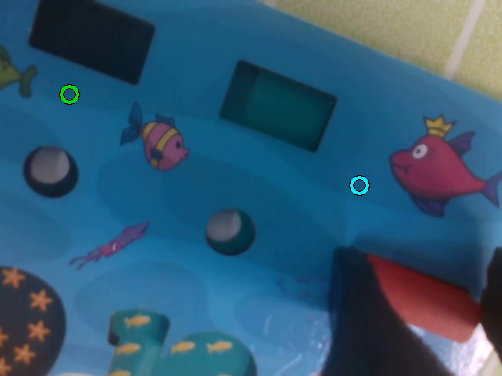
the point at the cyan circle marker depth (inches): 5
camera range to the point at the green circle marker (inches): 4
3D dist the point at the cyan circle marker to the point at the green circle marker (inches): 3
